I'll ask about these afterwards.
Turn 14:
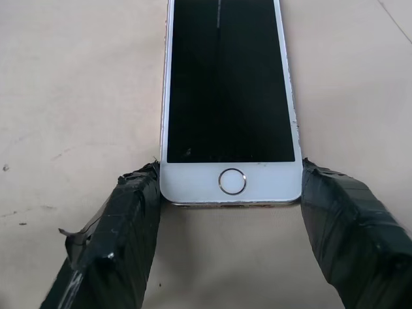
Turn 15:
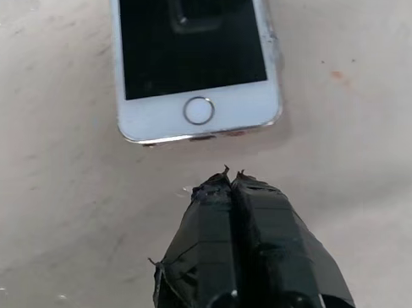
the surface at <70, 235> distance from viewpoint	13 cm
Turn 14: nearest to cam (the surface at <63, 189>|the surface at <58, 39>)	the surface at <63, 189>
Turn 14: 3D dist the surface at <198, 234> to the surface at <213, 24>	9 cm
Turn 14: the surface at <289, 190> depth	9 cm
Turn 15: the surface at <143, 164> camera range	13 cm
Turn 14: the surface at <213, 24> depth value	12 cm
